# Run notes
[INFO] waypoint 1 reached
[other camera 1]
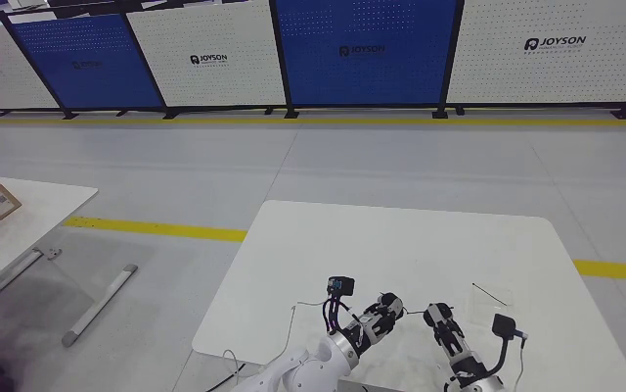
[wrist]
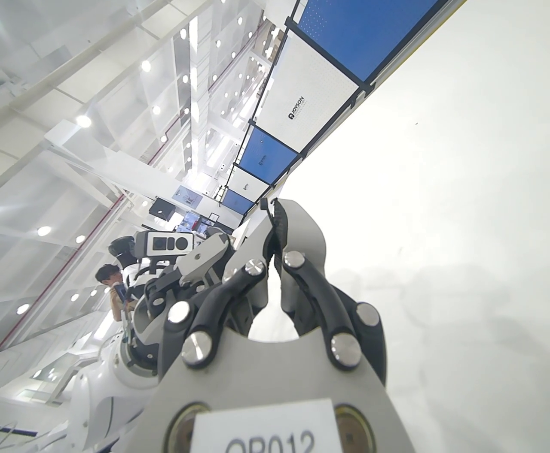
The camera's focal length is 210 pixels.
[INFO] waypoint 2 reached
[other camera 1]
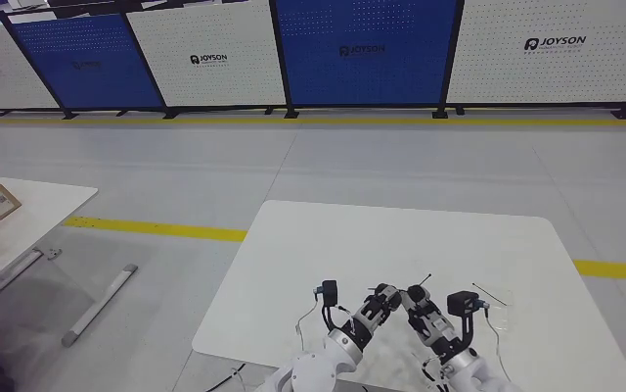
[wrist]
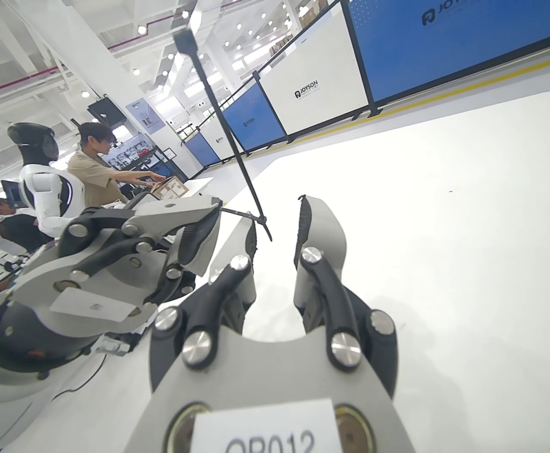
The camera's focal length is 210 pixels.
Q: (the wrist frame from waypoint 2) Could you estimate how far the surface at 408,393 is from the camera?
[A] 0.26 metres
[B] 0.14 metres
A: [B] 0.14 metres
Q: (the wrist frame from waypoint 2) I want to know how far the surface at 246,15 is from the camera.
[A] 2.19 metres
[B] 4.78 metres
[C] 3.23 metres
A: [B] 4.78 metres
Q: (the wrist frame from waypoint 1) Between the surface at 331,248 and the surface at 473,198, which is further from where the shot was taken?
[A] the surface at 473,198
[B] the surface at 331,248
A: [B] the surface at 331,248
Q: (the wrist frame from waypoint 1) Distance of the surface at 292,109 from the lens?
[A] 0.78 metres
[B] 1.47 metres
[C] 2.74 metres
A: [C] 2.74 metres
